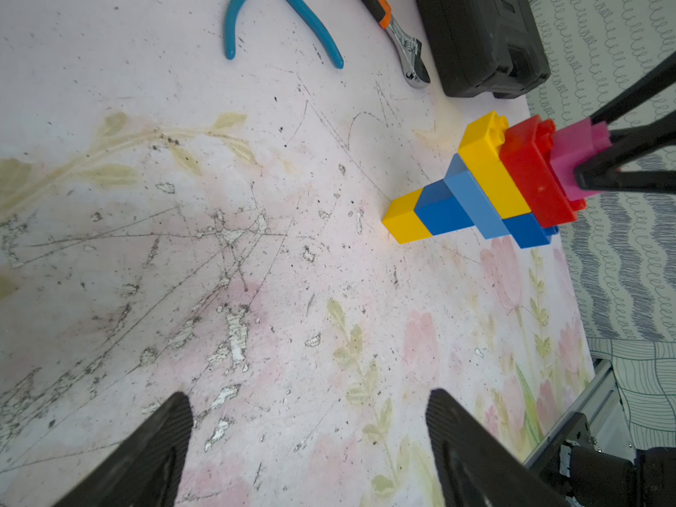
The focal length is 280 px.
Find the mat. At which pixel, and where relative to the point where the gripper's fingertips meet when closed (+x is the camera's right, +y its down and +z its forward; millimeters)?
(129, 219), offset (-114, -67, 60)

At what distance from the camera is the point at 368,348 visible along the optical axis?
253 mm

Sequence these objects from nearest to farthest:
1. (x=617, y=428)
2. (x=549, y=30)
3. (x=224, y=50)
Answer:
(x=224, y=50) → (x=617, y=428) → (x=549, y=30)

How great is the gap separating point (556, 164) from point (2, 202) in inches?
11.98

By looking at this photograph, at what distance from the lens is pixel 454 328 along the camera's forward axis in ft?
1.096

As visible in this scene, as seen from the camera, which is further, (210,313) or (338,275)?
(338,275)

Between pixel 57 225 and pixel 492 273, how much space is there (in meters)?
0.447

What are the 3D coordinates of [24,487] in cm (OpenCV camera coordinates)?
(-14.2, 10.0, 11.7)

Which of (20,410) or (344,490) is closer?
(20,410)

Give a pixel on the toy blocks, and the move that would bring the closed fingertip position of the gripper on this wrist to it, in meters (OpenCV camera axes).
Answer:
(480, 188), offset (0.111, -0.093, 0.121)

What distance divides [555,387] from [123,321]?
1.852 feet

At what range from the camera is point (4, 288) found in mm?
120

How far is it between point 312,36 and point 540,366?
0.502 m

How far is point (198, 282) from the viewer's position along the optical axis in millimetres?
175

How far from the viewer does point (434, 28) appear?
1.279ft

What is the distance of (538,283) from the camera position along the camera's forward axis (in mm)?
489

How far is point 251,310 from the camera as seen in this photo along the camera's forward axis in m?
0.194

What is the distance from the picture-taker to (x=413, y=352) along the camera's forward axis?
0.288m

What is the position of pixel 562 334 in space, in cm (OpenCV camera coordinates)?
(36.8, 12.5, 51.5)
